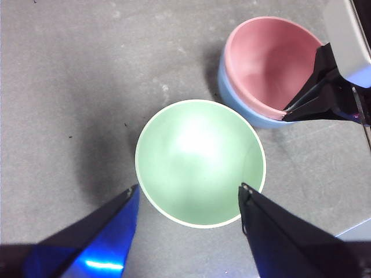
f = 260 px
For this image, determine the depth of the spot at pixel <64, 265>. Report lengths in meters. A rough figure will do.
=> 0.07 meters.
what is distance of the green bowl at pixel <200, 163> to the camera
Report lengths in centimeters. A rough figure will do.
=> 37 centimeters.
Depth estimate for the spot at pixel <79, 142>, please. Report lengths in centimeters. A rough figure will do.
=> 36 centimeters.
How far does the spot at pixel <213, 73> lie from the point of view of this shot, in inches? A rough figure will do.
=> 17 inches.
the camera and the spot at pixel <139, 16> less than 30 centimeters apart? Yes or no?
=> No.
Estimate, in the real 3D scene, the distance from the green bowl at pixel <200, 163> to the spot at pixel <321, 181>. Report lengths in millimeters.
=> 182 millimeters.
